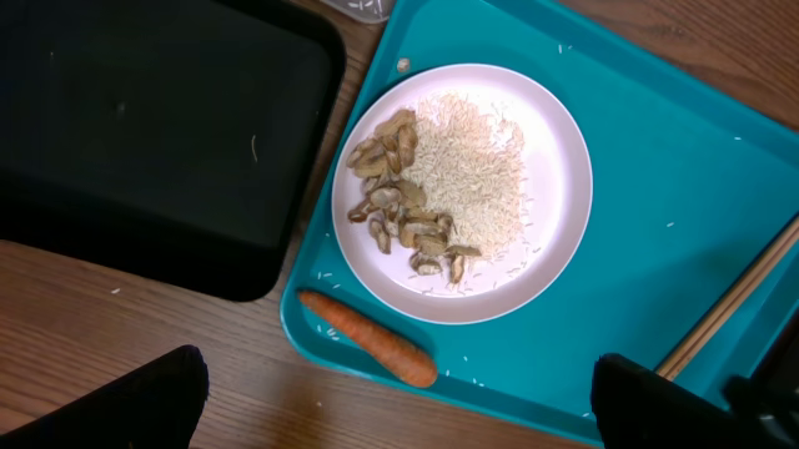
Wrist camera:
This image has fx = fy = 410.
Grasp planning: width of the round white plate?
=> 18.7 cm
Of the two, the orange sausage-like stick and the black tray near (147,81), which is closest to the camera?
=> The black tray
